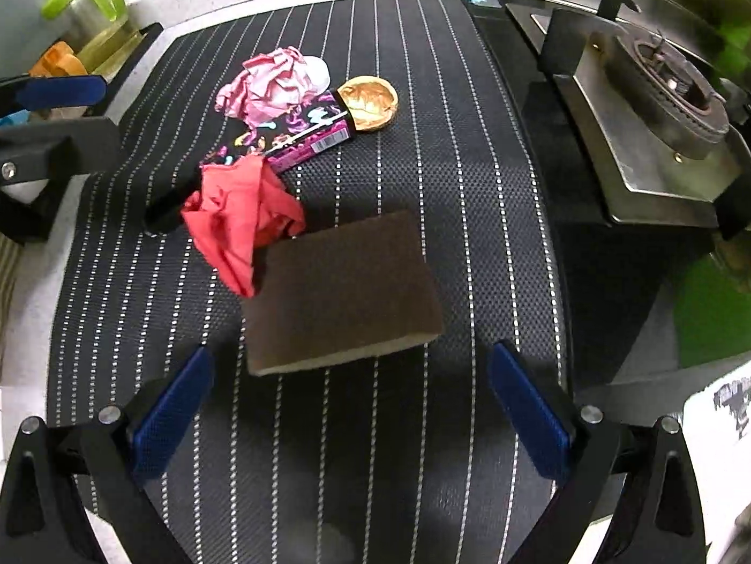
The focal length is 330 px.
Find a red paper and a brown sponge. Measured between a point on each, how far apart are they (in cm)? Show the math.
Red paper: pixel (240, 222), depth ≈ 11.4 cm
Brown sponge: pixel (342, 289), depth ≈ 11.6 cm
Offset in the image plane ≈ 4.4 cm
Depth offset = 11.6 − 11.4 = 0.2 cm
Total distance = √(offset in the image plane² + depth offset²) = √(4.4² + 0.2²) = 4.4 cm
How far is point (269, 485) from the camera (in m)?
0.113
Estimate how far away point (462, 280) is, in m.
0.137
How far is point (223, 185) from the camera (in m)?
0.123
